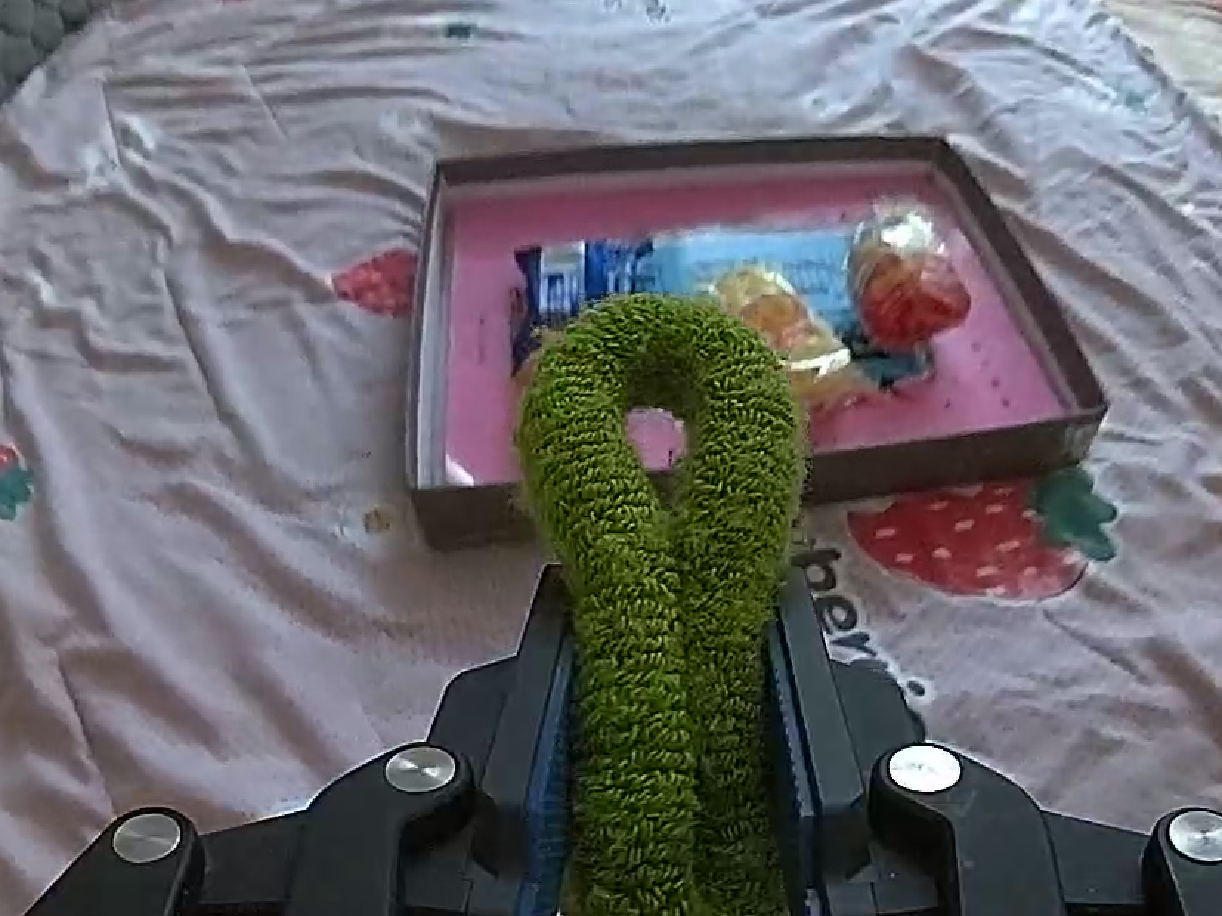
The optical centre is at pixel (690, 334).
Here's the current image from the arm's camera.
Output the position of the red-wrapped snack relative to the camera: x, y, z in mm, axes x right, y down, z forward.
(102, -35, 409)

